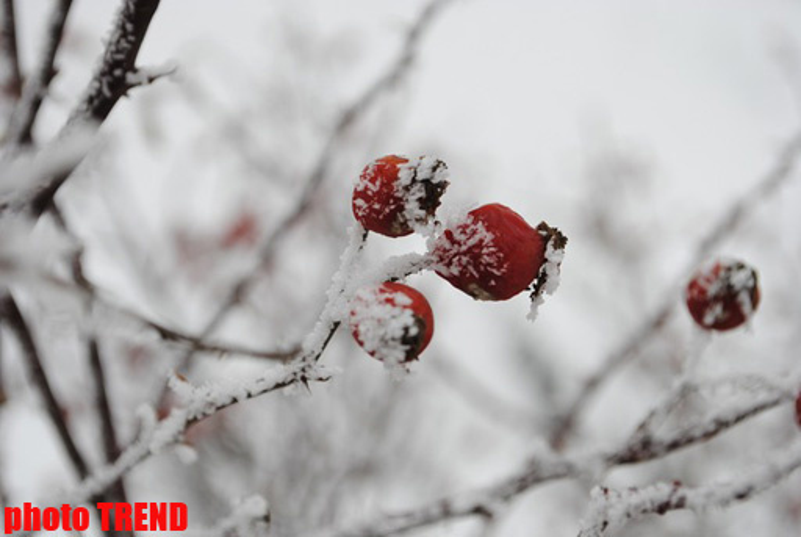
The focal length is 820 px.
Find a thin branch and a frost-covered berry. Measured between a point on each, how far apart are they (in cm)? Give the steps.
Thin branch: pixel (235, 390), depth ≈ 11.7 cm
Frost-covered berry: pixel (499, 254), depth ≈ 11.2 cm
Difference across the image ≈ 4.2 cm
Depth difference = 11.7 − 11.2 = 0.5 cm
Distance = √(difference across the image² + depth difference²) = √(4.2² + 0.5²) = 4.2 cm
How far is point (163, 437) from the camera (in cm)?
12.3
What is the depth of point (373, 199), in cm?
11.3
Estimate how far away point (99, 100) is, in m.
0.113
